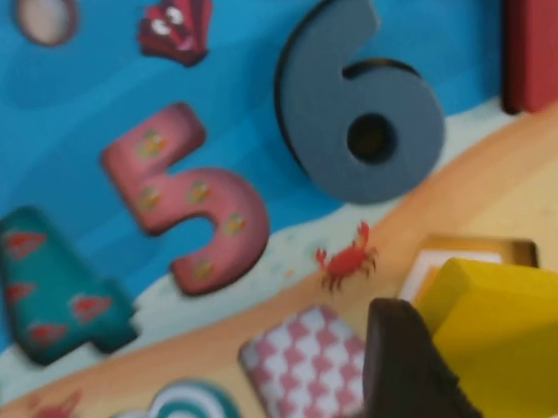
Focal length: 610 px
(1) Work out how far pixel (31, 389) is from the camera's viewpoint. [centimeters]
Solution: 14.1 cm
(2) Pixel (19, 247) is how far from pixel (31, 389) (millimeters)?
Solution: 36 mm
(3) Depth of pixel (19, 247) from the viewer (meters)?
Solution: 0.128 m
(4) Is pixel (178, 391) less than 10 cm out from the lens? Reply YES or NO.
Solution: NO
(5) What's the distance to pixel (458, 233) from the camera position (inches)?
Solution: 5.0 in
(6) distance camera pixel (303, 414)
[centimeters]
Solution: 14.5 cm
